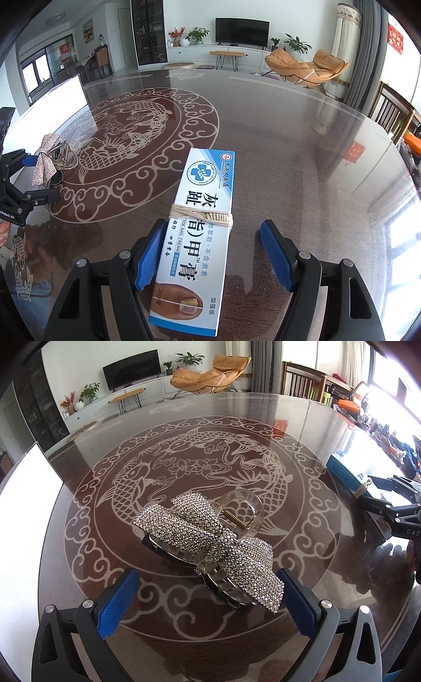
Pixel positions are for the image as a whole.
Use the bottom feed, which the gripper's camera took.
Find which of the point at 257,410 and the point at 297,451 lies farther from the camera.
the point at 257,410
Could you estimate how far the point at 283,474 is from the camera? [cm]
19 centimetres
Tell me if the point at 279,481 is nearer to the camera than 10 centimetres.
no
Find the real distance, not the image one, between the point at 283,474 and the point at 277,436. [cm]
12 centimetres
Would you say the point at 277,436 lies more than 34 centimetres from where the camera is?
no
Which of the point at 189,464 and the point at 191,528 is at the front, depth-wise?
the point at 191,528
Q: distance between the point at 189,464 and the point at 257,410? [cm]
28 centimetres
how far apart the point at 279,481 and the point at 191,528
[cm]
15 centimetres
